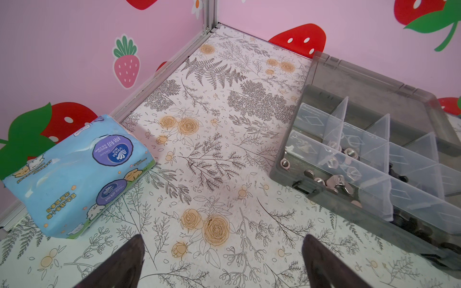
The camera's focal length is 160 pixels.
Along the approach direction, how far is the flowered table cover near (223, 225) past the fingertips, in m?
0.108 m
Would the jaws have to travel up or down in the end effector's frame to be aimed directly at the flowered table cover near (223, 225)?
down
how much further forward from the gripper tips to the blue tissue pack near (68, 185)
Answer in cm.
9.1 cm
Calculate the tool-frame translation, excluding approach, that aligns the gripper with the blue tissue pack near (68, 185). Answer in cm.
17.8 cm left / 2.9 cm down
